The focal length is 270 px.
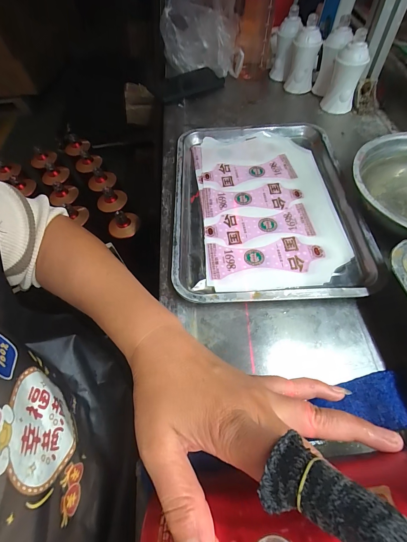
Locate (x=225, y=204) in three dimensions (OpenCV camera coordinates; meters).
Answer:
(0.034, -0.102, 0.413)

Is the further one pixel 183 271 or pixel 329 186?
pixel 329 186

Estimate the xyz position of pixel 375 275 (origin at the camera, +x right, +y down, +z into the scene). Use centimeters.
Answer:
(20.6, 0.5, 32.2)

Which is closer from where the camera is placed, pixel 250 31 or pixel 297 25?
pixel 297 25

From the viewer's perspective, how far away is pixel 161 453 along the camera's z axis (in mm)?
148

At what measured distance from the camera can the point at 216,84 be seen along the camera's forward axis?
2.124ft

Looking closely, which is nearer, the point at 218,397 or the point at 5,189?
the point at 218,397

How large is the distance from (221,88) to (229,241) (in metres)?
0.471

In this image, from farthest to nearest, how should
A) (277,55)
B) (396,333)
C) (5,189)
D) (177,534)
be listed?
(277,55) > (396,333) > (5,189) > (177,534)

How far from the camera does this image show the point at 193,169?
0.457m

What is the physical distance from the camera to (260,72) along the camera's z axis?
653 millimetres

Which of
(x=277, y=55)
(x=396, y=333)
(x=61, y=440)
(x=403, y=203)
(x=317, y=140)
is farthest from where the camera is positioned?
(x=277, y=55)

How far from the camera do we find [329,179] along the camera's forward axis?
0.429 metres

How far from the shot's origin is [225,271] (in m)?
0.344

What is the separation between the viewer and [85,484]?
0.242m

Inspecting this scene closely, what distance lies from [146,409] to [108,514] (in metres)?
0.167

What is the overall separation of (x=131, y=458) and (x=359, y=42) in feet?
2.303

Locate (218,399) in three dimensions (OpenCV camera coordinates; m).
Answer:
(0.009, 0.077, 0.162)

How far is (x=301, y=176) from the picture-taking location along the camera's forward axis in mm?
434

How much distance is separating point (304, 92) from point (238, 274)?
1.610 feet

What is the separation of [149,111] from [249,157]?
1.652ft

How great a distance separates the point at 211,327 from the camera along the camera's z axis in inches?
12.25

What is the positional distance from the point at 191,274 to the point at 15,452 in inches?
9.06
